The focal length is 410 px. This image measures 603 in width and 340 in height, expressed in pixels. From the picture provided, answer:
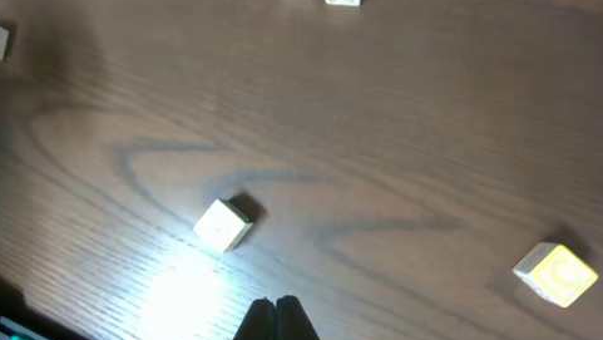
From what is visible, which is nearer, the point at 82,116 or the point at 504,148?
the point at 504,148

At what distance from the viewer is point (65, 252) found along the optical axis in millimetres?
353

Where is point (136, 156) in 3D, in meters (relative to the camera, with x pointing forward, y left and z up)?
(0.355, 0.149, 0.012)

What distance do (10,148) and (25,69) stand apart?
3.13 inches

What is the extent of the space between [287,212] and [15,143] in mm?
276

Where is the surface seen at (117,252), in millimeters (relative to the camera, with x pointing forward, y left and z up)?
(347, 164, -74)

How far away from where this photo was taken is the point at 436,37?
334 mm

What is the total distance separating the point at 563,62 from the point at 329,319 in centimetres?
26.3

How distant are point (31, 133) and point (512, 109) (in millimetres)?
422

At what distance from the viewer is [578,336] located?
11.65 inches

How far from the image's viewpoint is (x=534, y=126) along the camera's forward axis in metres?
0.32

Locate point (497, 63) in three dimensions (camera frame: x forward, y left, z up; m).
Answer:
(0.326, -0.150, 0.082)

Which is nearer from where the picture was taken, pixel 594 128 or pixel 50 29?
pixel 594 128

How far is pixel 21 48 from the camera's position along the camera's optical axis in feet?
1.26

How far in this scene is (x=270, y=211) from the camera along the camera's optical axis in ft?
1.10

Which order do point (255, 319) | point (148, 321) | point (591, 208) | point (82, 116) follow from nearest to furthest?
point (255, 319)
point (591, 208)
point (148, 321)
point (82, 116)

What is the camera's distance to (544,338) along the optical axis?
0.30 metres

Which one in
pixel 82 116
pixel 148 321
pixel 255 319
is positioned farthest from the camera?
pixel 82 116

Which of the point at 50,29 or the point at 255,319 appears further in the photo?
the point at 50,29

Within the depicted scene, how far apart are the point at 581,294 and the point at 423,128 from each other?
0.16 metres

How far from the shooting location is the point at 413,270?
315 mm

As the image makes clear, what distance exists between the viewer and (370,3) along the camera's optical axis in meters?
0.34
